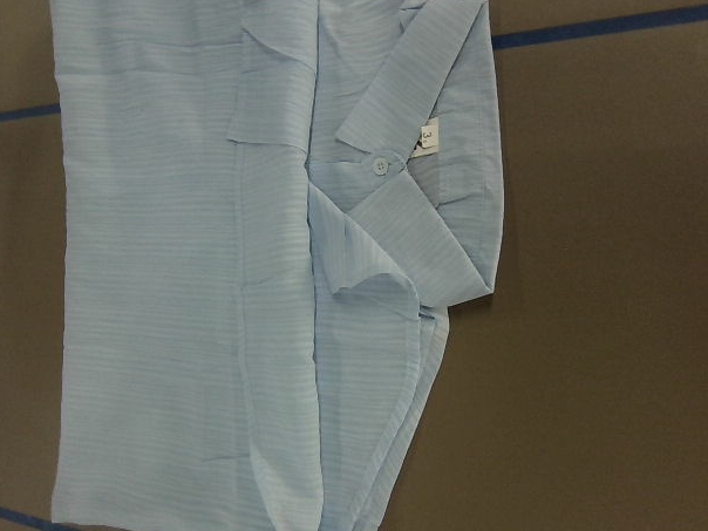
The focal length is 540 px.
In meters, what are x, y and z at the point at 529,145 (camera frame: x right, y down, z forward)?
(0.113, -0.077, 0.350)

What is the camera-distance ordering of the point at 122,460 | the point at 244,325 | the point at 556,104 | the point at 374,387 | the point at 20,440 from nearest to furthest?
the point at 556,104
the point at 374,387
the point at 244,325
the point at 122,460
the point at 20,440

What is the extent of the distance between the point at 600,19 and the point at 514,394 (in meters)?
0.242

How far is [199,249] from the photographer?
0.442m

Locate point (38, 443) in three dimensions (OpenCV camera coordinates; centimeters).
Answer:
(-28.9, 16.3, 49.7)

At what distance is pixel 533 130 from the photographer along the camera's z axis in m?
0.349

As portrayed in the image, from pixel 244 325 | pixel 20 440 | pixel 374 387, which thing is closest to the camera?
pixel 374 387

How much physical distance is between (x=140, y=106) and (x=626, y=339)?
422mm

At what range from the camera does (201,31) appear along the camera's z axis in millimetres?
456

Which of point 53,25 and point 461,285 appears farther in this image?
point 53,25

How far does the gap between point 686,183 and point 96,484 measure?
1.620ft

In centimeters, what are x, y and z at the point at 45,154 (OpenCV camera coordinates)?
(-29.9, -10.8, 52.2)

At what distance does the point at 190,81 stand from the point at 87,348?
249mm

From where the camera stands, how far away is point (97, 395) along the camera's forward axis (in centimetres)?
46.6

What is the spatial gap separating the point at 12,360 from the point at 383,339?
1.241 ft

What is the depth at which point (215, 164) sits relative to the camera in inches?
17.36

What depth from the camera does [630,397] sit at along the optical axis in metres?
0.318

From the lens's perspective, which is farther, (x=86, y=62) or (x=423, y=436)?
(x=86, y=62)

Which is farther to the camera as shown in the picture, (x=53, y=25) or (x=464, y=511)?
(x=53, y=25)

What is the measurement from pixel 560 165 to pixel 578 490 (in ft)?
0.648

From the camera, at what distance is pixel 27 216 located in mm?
526

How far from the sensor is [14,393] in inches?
20.21

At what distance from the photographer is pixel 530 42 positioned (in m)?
0.353
